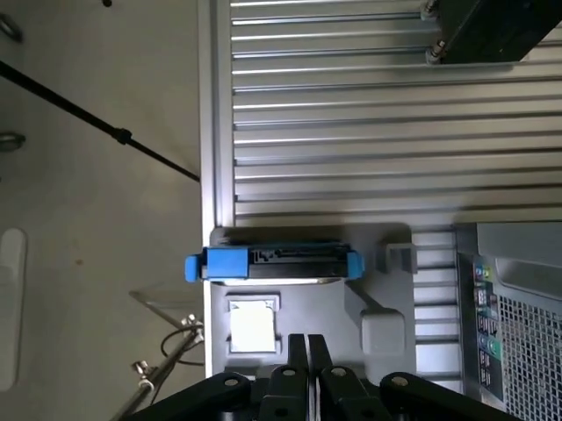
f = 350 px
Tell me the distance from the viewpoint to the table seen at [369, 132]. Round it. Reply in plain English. The camera is 0.4 metres from the table seen at [369, 132].
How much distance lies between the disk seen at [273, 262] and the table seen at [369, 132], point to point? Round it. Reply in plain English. About 0.2 metres.
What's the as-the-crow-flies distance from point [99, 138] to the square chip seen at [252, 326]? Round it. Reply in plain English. Somewhere around 1.2 metres.
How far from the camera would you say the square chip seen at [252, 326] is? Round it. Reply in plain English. Roughly 0.4 metres.
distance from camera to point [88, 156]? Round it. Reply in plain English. Roughly 1.3 metres.
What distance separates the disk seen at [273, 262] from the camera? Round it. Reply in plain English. 0.2 metres from the camera.
